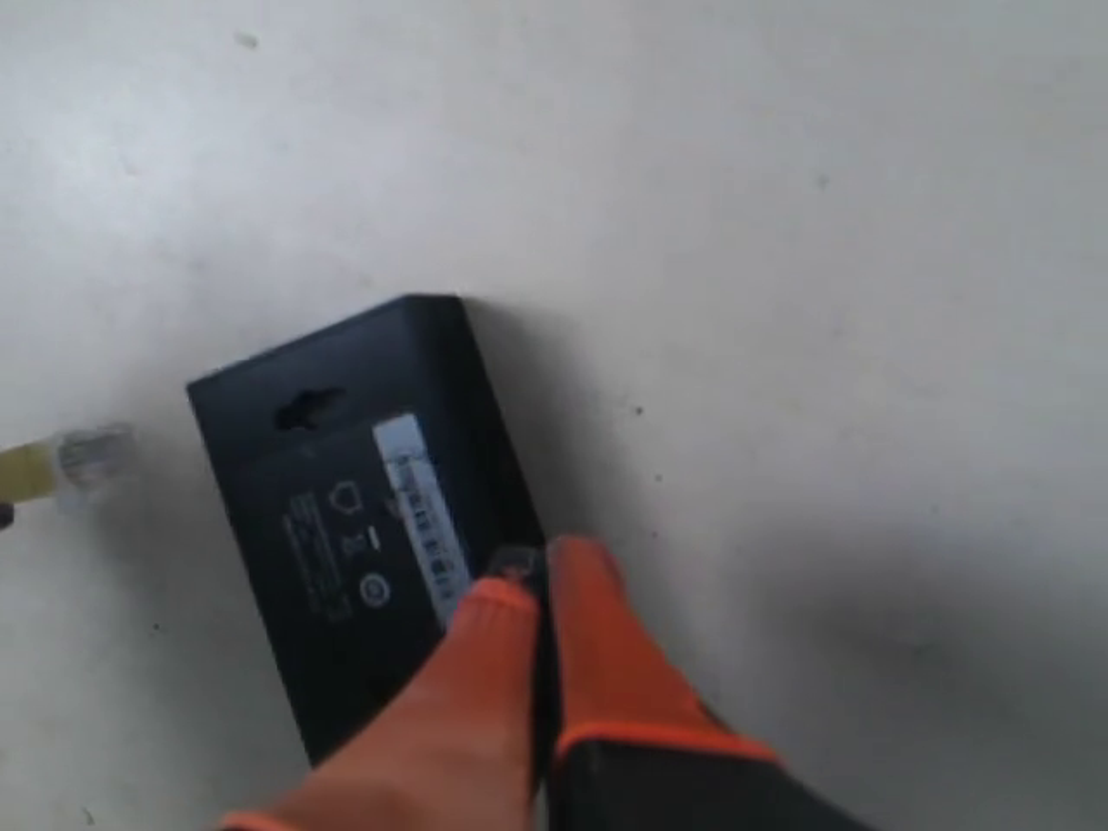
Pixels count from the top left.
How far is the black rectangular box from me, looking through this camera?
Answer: 16 centimeters
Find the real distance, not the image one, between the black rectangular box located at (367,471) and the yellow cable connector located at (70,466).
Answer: 9 centimeters
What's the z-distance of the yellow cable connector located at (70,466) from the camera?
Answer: 21 centimeters
